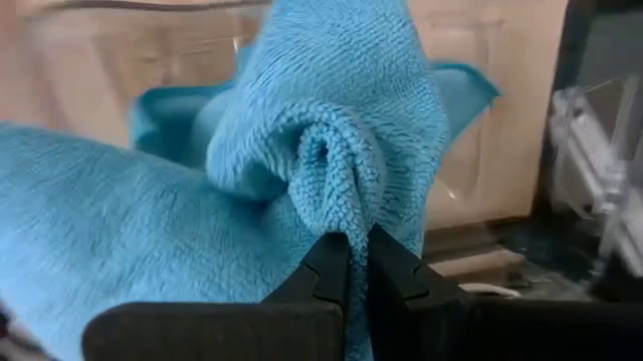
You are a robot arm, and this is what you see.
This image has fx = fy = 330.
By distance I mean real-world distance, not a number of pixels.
Next, the distance between the spot at (347, 250) and the spot at (510, 65). No need to be exact. Answer in a sentence. -> They're about 238 mm apart.
is the spot at (152, 76) further away than 100 mm from cam
(yes/no) -> yes
How much more remote from the camera is the spot at (486, 221) than the spot at (347, 250)? No need to be exact. Answer in a sentence. -> That's about 213 mm.
Distance of the spot at (32, 97) from the lens? No need to be exact. Answer in a sentence. -> I'd say 203 mm.
What's the depth of the spot at (556, 19) in this frame? No need to be exact. Answer in a sentence. -> It's roughly 238 mm from the lens.
Estimate the distance that separates the spot at (556, 19) and the spot at (152, 76). No need to be exact. Tell me briefly. -> About 290 mm apart.
